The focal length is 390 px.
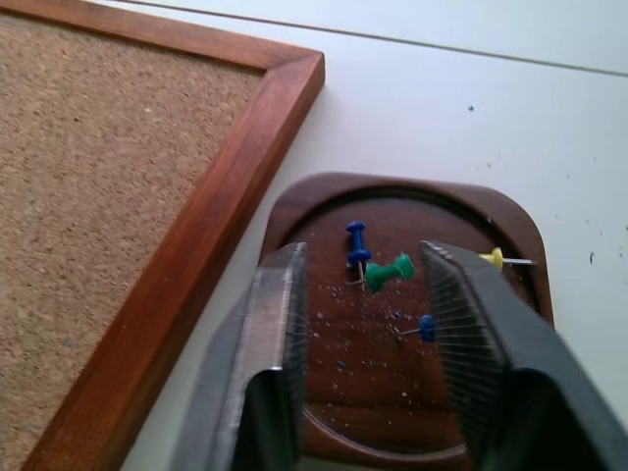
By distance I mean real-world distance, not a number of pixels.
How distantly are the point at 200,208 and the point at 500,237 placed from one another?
10.4 cm

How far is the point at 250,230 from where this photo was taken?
147mm

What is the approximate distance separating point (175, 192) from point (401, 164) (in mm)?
89

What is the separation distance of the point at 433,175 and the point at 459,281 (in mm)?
86

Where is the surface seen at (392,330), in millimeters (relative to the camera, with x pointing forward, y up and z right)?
(118, -29, 25)

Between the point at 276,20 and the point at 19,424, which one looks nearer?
the point at 19,424

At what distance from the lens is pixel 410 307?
121 mm

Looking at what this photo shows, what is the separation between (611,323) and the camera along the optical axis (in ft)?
0.416

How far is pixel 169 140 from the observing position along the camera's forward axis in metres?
0.153

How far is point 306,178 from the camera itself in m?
0.142

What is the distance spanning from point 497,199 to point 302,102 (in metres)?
0.086

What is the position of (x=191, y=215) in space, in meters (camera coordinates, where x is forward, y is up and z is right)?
(0.133, 0.007, -0.040)

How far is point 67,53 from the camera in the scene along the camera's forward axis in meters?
0.182

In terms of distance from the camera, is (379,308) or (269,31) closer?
(379,308)

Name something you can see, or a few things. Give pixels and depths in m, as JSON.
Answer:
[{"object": "brown tray", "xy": [324, 196], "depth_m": 0.137}]

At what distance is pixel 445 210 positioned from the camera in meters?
0.136

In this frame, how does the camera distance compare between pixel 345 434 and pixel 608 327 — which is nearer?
pixel 345 434

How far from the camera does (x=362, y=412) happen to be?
0.350ft
